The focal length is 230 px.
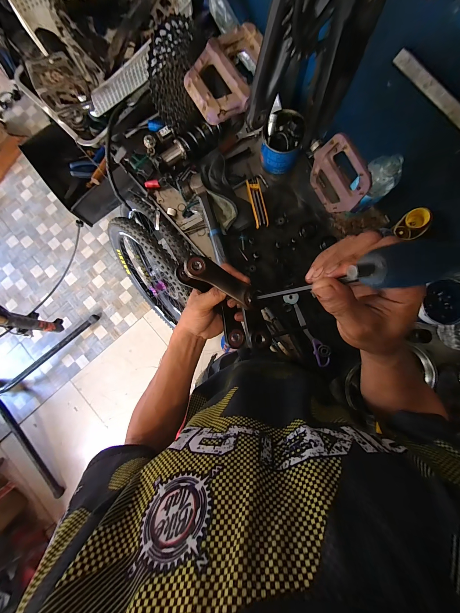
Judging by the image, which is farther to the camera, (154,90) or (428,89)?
(154,90)

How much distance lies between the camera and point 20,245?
5.033 ft

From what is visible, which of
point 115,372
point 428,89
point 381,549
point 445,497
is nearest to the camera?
point 381,549

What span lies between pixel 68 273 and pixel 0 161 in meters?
0.88

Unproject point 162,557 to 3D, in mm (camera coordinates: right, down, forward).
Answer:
(-50, 186, 172)

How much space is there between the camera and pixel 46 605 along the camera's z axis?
0.513 ft

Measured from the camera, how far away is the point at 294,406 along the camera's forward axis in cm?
30.8

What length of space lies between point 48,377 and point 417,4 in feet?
6.46

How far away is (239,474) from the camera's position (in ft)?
0.69

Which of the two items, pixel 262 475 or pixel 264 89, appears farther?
pixel 264 89

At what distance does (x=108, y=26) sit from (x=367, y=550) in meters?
0.98

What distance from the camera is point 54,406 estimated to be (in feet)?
4.76

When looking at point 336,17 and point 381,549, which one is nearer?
point 381,549

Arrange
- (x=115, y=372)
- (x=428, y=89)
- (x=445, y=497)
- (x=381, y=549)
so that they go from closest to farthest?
(x=381, y=549), (x=445, y=497), (x=428, y=89), (x=115, y=372)

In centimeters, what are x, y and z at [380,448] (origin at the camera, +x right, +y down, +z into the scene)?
(15.5, 14.6, 23.8)

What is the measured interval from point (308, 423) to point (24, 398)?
74.77 inches

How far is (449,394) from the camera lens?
542mm

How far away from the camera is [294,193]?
0.60 m

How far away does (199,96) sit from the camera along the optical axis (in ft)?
0.97

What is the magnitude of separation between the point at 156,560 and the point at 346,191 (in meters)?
0.45

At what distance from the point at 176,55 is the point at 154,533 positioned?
30.85 inches

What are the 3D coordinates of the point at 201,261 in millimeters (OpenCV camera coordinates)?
(-36, -58, 295)

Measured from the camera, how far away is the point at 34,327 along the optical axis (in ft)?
3.43
